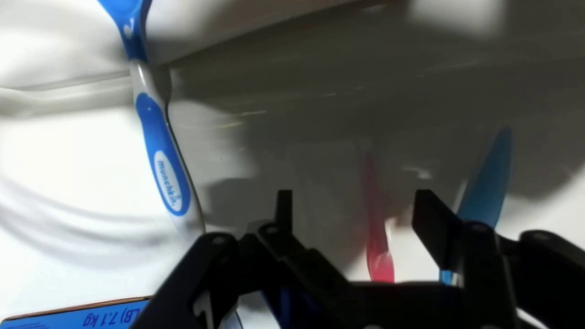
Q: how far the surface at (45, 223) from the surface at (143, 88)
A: 0.12 meters
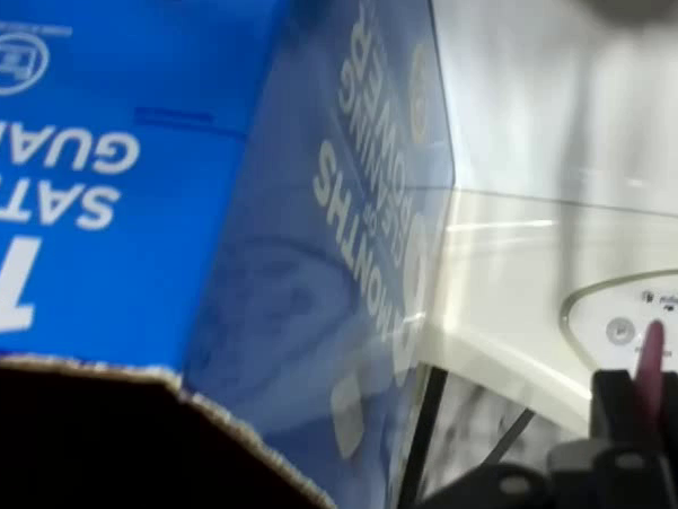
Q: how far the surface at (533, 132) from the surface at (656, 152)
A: 0.07 meters
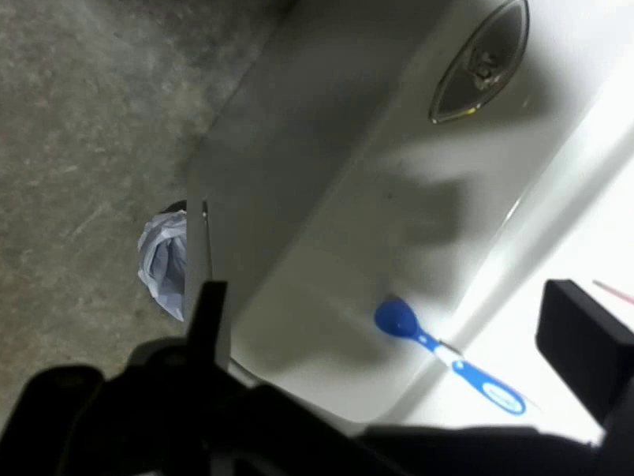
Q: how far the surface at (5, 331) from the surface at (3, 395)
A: 0.17 meters
